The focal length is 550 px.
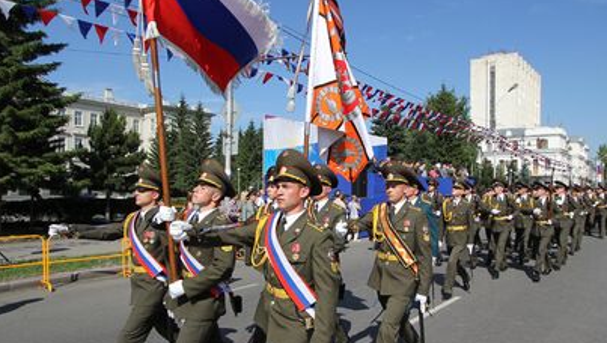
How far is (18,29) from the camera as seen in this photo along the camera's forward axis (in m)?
21.2

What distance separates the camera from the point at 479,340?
20.6ft

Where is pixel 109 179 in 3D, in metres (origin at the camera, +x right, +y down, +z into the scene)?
(-10.13, 0.47, 29.58)

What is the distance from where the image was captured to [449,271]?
916cm

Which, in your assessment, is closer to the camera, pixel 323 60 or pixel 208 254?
pixel 208 254

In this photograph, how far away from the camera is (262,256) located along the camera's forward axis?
362cm

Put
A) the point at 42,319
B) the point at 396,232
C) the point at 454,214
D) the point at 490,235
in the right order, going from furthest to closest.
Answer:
the point at 490,235
the point at 454,214
the point at 42,319
the point at 396,232

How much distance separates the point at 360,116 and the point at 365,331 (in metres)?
2.69

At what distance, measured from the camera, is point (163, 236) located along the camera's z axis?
4.29 m

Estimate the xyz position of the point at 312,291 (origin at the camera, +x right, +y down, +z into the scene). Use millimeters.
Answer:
(61, 754, 3428)

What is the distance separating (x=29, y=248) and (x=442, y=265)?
38.8ft

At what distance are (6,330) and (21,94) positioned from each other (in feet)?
52.3

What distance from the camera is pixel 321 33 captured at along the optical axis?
6689 millimetres

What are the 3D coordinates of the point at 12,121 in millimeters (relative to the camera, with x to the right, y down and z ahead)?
(-10425, -1789, 20641)

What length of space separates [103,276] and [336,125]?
7.51 m

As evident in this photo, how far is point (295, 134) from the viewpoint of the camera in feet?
69.8

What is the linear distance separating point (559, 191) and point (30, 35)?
19.1 m

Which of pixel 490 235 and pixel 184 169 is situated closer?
pixel 490 235

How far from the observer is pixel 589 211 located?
67.0ft

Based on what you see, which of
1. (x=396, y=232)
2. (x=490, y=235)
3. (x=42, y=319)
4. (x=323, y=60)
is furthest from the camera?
(x=490, y=235)

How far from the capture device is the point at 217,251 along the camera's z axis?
12.9 ft

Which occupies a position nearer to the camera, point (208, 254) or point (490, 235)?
point (208, 254)

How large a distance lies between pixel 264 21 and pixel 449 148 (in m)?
41.7
